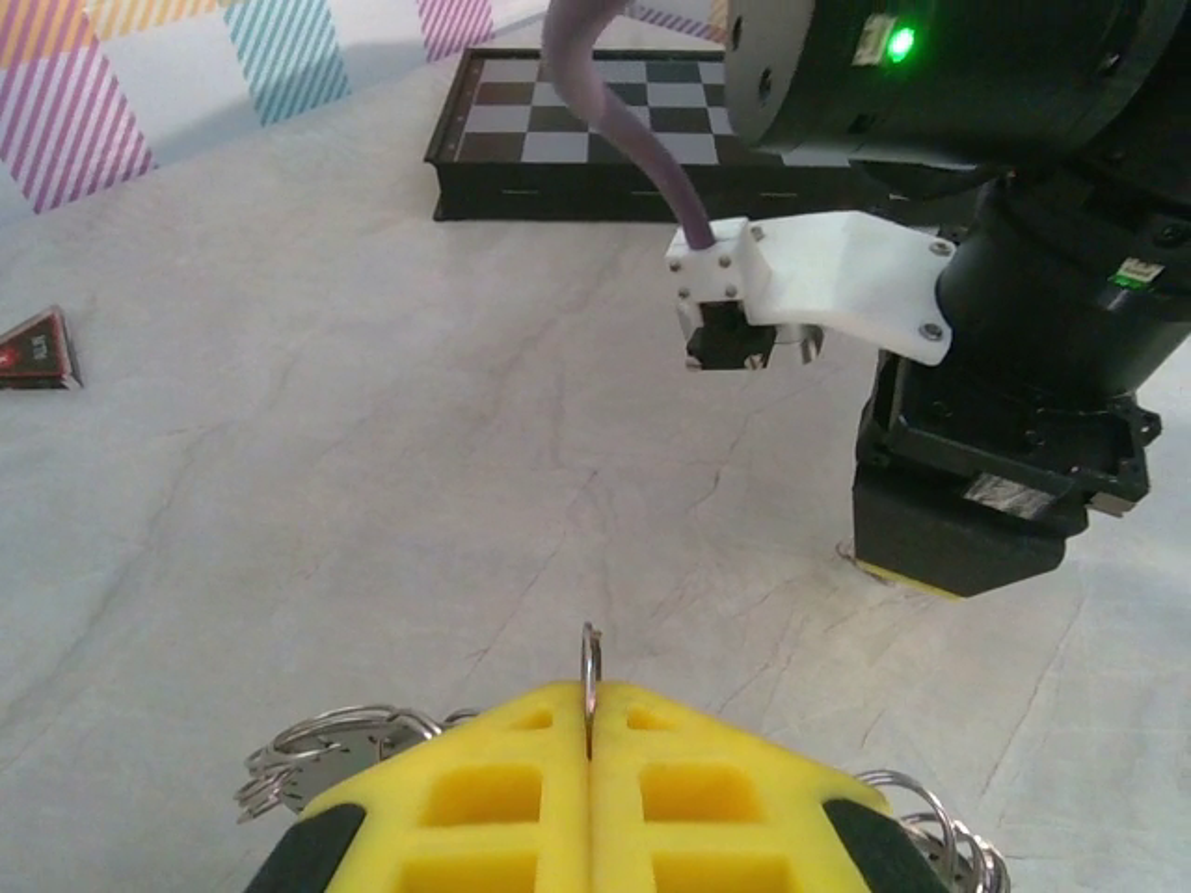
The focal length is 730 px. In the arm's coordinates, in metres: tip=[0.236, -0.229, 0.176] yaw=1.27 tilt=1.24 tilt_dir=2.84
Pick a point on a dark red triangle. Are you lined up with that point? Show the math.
Dark red triangle: at (34, 352)
Spot straight below the gripper: below the picture
Error right in the picture: about -0.283 m
Error up in the picture: about 0.262 m
Picture right, in the arm's axes = (cos(yaw), sin(yaw)) = (cos(1.27), sin(1.27)) = (0.296, 0.955)
Picture up, in the arm's axes = (-sin(yaw), cos(yaw)) = (-0.955, 0.296)
Move = error right * picture right + error up * picture up = -0.283 * (0.296, 0.955) + 0.262 * (-0.955, 0.296) = (-0.334, -0.193) m
Goal = tip + move = (0.236, -0.229) + (-0.334, -0.193) = (-0.098, -0.422) m
Length of the move = sqrt((-0.334)^2 + (-0.193)^2) = 0.386 m
Lined up (within 0.02 m)? 0.386 >= 0.02, so no
